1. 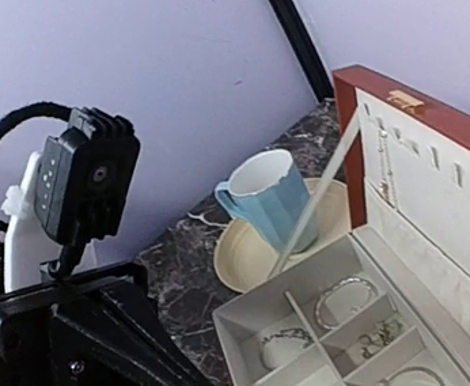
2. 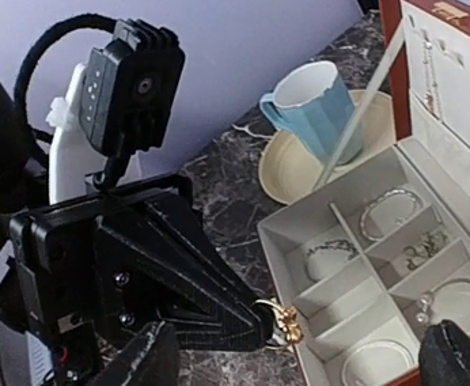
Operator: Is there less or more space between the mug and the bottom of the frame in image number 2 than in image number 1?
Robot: more
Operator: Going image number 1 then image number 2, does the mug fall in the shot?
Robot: no
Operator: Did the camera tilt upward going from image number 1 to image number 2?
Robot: no
